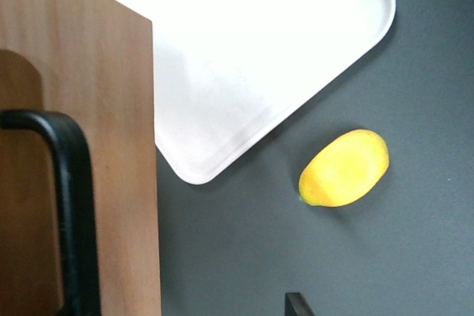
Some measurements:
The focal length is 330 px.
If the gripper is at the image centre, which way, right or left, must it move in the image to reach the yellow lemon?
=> Right.
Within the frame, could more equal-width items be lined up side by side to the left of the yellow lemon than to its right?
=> Yes.
